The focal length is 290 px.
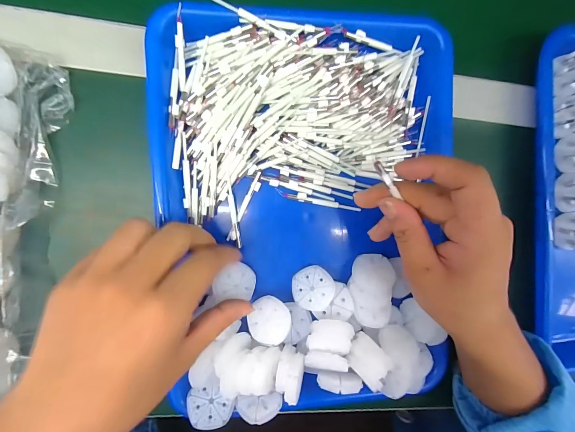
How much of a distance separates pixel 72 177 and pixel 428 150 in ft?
1.026

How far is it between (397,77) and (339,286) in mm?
190

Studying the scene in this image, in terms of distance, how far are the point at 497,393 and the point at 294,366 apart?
6.71 inches

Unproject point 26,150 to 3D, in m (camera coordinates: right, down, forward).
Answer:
(-0.200, -0.051, 0.232)

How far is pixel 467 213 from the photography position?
175mm

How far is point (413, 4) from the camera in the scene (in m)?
0.642

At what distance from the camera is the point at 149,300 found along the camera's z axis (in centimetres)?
16.8

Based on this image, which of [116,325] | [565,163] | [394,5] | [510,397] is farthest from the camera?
[394,5]

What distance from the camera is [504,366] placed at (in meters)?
0.213

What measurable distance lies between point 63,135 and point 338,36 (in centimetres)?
24.2

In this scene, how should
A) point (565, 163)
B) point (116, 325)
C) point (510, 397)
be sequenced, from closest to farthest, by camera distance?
point (116, 325) → point (510, 397) → point (565, 163)

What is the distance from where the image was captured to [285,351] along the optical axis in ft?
0.820

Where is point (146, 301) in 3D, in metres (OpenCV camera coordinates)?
(-0.080, 0.048, 0.168)

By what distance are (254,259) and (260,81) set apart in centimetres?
14.9

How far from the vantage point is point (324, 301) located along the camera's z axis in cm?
25.4

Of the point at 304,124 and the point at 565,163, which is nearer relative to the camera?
the point at 304,124

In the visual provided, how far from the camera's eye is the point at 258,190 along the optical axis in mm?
258

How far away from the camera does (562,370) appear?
22.5cm

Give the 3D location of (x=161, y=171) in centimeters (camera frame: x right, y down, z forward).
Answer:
(-9.7, -3.5, 22.8)

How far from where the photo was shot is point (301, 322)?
266mm

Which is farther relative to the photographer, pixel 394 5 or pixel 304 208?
pixel 394 5

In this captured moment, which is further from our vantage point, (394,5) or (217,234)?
(394,5)

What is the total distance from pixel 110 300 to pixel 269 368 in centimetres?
13.6
